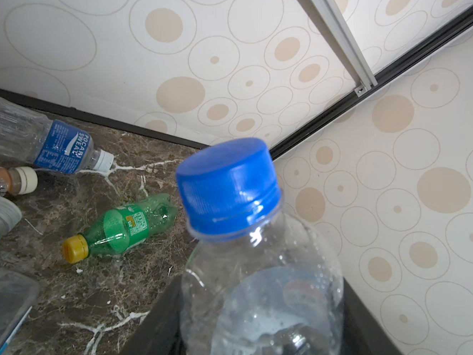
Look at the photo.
If the image is rotated 180 degrees, which side of the Pocari Sweat bottle at pixel <4, 129> does the green bottle at pixel <128, 224> end up on: left or right?
Answer: Left
Suppose the Pocari Sweat bottle at pixel <4, 129> gets towed away from the green bottle at pixel <128, 224>. Which side of the Pocari Sweat bottle at pixel <4, 129> is at the back, left or right?
Answer: Right
